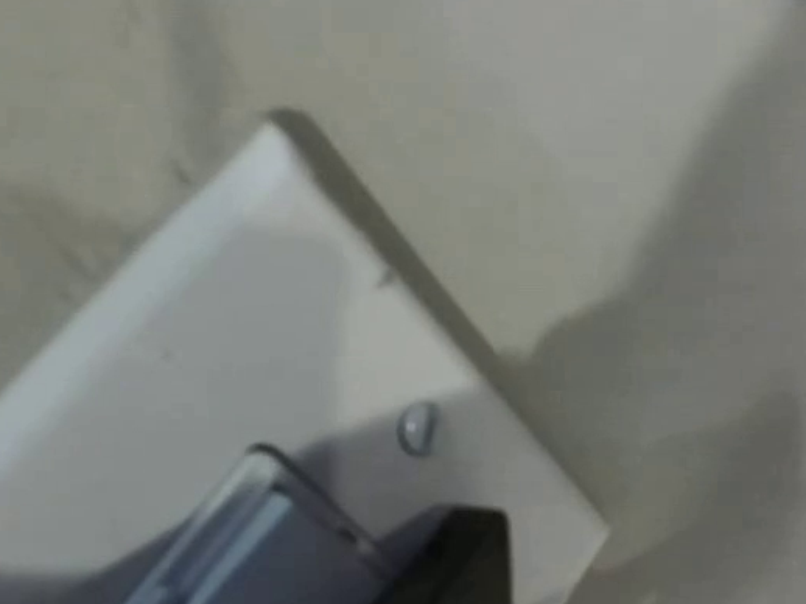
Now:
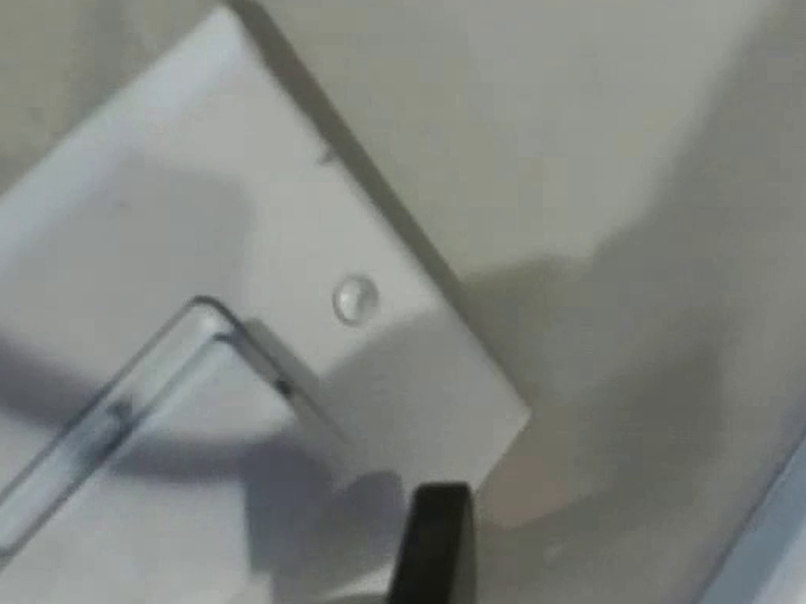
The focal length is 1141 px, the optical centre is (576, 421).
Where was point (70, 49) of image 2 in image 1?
[106, 185]
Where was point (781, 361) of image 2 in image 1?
out of view
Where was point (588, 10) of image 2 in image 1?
[651, 90]
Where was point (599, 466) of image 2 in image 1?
[680, 572]
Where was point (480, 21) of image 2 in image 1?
[539, 112]
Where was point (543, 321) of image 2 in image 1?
[617, 425]
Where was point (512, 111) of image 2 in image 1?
[576, 205]
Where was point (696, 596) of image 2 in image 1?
out of view
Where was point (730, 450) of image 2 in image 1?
out of view
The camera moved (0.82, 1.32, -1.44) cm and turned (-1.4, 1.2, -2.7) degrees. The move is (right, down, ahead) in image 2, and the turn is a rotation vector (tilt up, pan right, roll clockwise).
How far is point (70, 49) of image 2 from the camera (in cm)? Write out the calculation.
Match in image 1: (106, 185)
Lens distortion: small
Corrected for the turn = (106, 185) rotated by (1.4, -1.2, 2.7) degrees = (88, 131)
Parallax in y = 131 - 49 = 82 px
Pixels from centre = 131 - 421 = -290 px
Depth = (focal length * move down - pixels from centre * move ahead) / parallax = (1141 * 1.32 - (-290) * (-1.44)) / 82 = (1506.12 - 417.6) / 82 = 1088.52 / 82 = 13.3 cm
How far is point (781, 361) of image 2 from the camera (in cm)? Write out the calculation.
Match in image 1: out of view, so can't triangulate
Depth: about 24.2 cm
